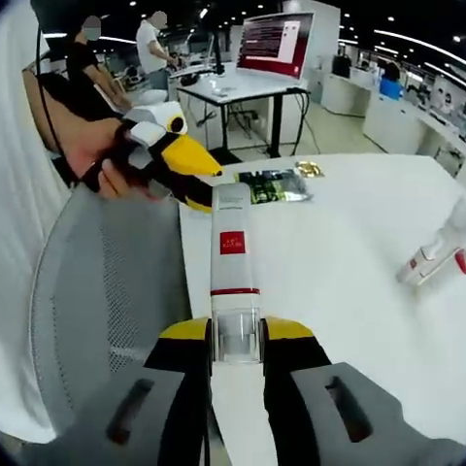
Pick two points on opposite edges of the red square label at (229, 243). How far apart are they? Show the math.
True span ~ 1.5 cm
Edges: (219, 243), (244, 243)
Span in the image = 244 - 219 = 25 px
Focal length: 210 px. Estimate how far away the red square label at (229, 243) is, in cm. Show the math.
Depth = focal length * true span / span in the image = 210 * 1.5 / 25 = 12.6 cm
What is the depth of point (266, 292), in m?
0.285
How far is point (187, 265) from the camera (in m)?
0.317
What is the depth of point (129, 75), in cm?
400.0
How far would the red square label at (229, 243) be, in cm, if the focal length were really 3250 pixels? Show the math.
Depth = focal length * true span / span in the image = 3250 * 1.5 / 25 = 195.0 cm
